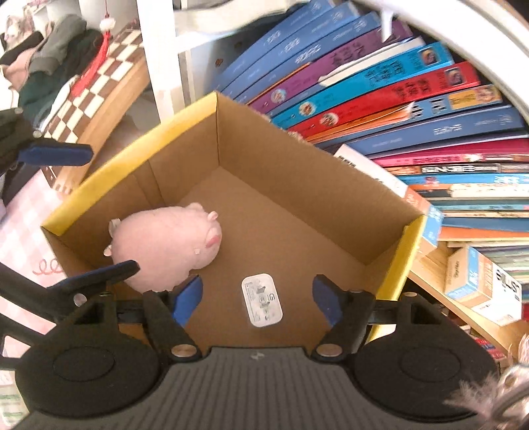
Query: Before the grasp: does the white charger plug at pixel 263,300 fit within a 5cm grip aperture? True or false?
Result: True.
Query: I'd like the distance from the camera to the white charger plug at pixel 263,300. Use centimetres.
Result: Roughly 19.6cm.
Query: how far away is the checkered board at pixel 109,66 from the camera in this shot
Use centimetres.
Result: Roughly 26.8cm.
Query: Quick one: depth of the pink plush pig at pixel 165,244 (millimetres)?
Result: Roughly 197mm.
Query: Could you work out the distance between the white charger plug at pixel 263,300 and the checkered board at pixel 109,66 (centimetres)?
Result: Roughly 38.2cm.
